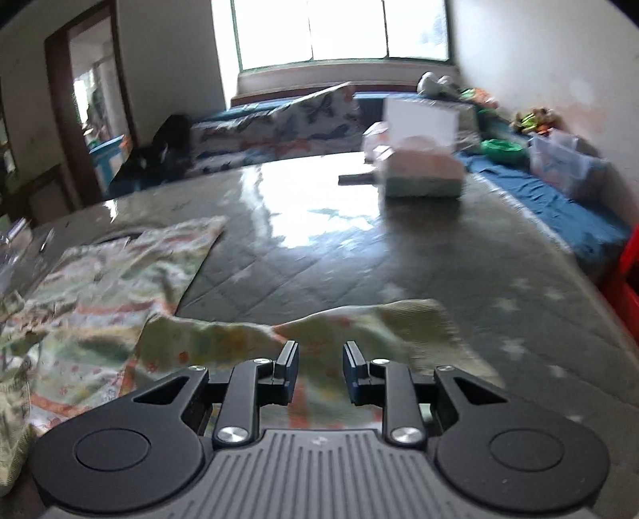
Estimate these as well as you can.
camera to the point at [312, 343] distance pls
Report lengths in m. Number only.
0.195

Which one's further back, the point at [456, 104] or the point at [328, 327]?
point at [456, 104]

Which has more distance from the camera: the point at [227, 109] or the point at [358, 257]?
point at [227, 109]

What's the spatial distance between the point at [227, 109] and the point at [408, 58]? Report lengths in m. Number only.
1.803

